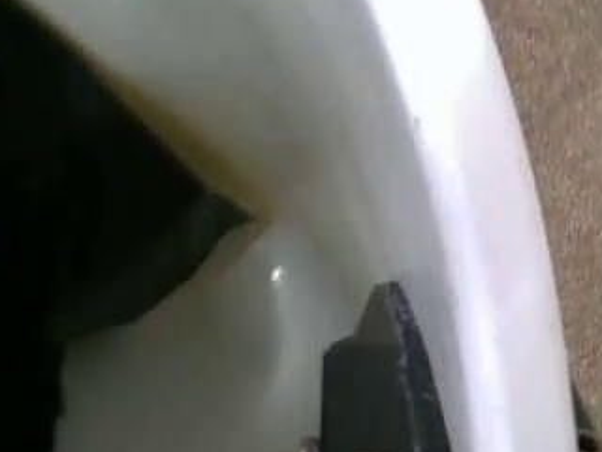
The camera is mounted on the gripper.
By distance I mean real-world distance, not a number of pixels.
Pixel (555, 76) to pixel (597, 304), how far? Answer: 9.5 centimetres
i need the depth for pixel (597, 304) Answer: 31.1 centimetres
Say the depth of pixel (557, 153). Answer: 32.6 centimetres
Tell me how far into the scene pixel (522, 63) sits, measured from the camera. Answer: 33.5 centimetres
